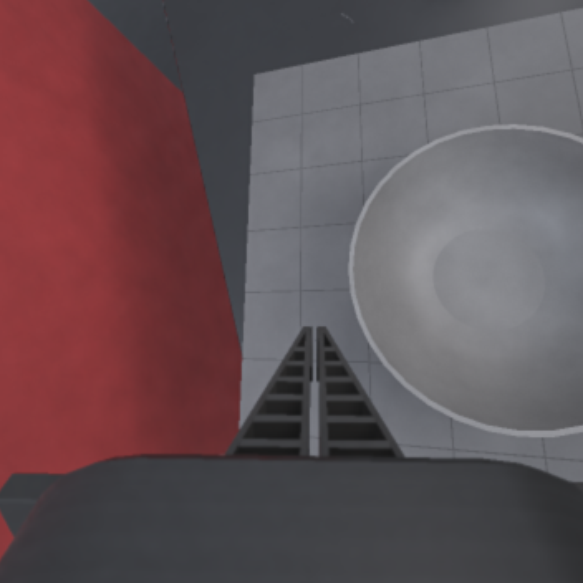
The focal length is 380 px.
what is distance of the bowl at (524, 280) to the camera
I need it in meters. Tell me briefly.
Close to 0.269 m.
What's the difference between how far the surface at (126, 53) is and how far the surface at (532, 280) is from the camera, in meters? Tell me briefly.
The surface at (126, 53) is 0.638 m farther back.
How far back from the lens is the surface at (545, 414), in meters? Tell me briefly.
0.223 m.
what depth is the surface at (444, 216) at
I need it in meters. Tell me briefly.
That's 0.284 m.
Compared to the surface at (404, 86), how much farther from the lens is the surface at (55, 17), in meters? Tell me briefly.
Roughly 0.379 m farther from the camera.
